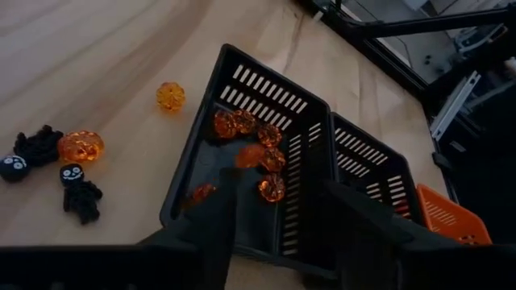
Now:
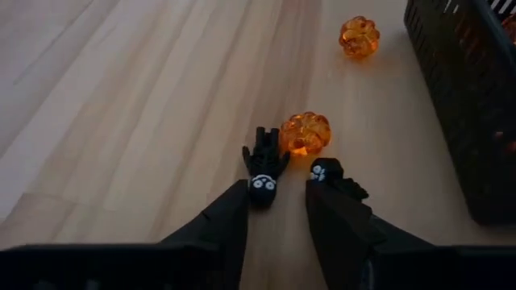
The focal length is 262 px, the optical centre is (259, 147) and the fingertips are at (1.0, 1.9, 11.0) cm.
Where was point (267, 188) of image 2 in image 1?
[14, 166]
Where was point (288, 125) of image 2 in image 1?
[71, 134]
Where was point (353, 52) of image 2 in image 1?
[161, 104]
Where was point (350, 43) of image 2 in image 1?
[160, 97]
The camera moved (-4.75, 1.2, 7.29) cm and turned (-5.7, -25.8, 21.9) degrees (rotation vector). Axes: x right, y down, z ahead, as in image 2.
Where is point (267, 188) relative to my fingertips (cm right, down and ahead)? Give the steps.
Match in image 1: (14, 166)
Lens distortion: small
With the camera's turn undone = (14, 166) rotated by (5.7, 25.8, -21.9) degrees = (190, 188)
Shift in x = 190 - 267 = -77 px
Pixels from centre = 190 - 259 = -69 px
Depth = (focal length * move right - pixels from centre * move ahead) / shift = (262 * (-4.75) - (-69) * 7.29) / (-77) = (-1244.5 - (-503.01)) / (-77) = -741.49 / (-77) = 9.6 cm
Right of the camera = (x - centre x) * depth / focal length = (267 - 259) * 9.6 / 262 = 0.3 cm
Down from the camera = (y - centre y) * depth / focal length = (188 - 147) * 9.6 / 262 = 1.5 cm
From the fingertips = (right, down, depth) - fingertips = (0.3, 1.5, 9.6) - (1.0, 1.9, 11.0) = (-0.7, -0.4, -1.4) cm
Between the fingers? yes
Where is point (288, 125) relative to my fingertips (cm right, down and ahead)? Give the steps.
Match in image 1: (71, 134)
Lens distortion: small
With the camera's turn undone = (71, 134) rotated by (5.7, 25.8, -21.9) degrees = (214, 151)
Shift in x = 214 - 288 = -74 px
Pixels from centre = 214 - 259 = -45 px
Depth = (focal length * move right - pixels from centre * move ahead) / shift = (262 * (-4.75) - (-45) * 7.29) / (-74) = (-1244.5 - (-328.05)) / (-74) = -916.45 / (-74) = 12.4 cm
Right of the camera = (x - centre x) * depth / focal length = (288 - 259) * 12.4 / 262 = 1.4 cm
Down from the camera = (y - centre y) * depth / focal length = (125 - 147) * 12.4 / 262 = -1.0 cm
From the fingertips = (right, down, depth) - fingertips = (1.4, -1.0, 12.4) - (1.0, 1.9, 11.0) = (0.4, -2.9, 1.4) cm
Between the fingers? no
